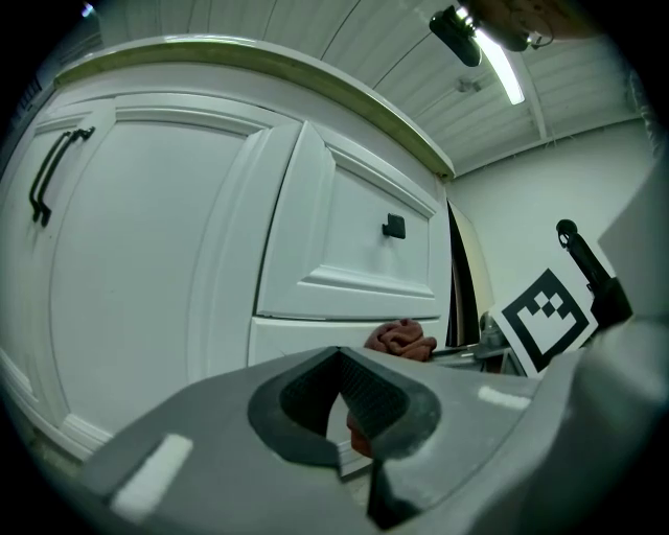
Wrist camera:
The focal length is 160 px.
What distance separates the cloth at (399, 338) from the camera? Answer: about 146 millimeters
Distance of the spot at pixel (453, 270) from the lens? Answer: about 1495 millimeters
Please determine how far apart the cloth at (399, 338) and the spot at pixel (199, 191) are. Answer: about 235 millimeters
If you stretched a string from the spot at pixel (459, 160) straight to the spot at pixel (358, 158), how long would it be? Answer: about 3227 millimeters
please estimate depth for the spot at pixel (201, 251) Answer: about 104 millimeters
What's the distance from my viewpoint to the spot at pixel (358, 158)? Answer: about 179 millimeters
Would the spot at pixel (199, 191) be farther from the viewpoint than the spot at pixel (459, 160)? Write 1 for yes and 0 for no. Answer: 0
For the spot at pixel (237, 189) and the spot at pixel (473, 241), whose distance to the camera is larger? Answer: the spot at pixel (473, 241)
